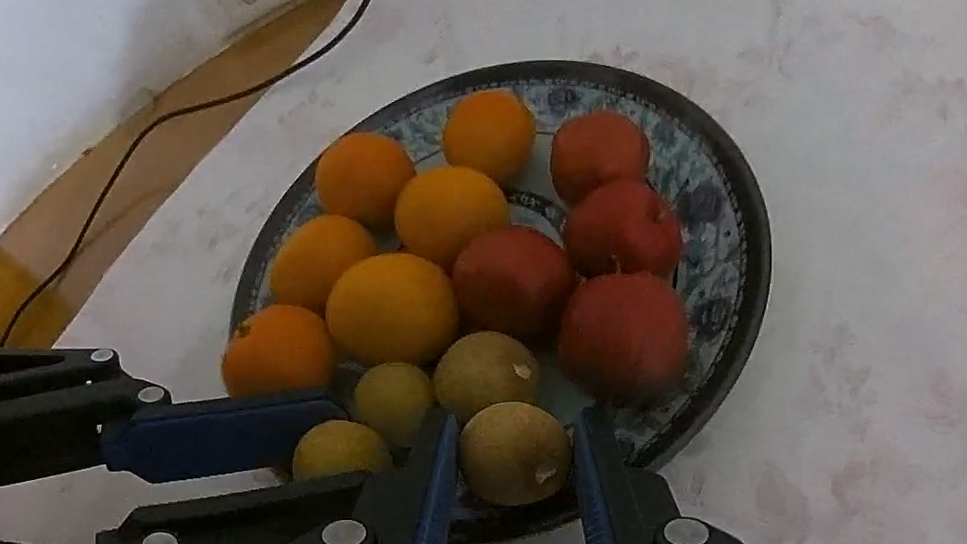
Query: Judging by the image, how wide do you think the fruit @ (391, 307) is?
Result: about 1.5 inches
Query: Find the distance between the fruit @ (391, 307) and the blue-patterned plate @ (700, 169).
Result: about 4.0 inches
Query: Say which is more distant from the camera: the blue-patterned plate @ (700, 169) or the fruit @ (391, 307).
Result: the blue-patterned plate
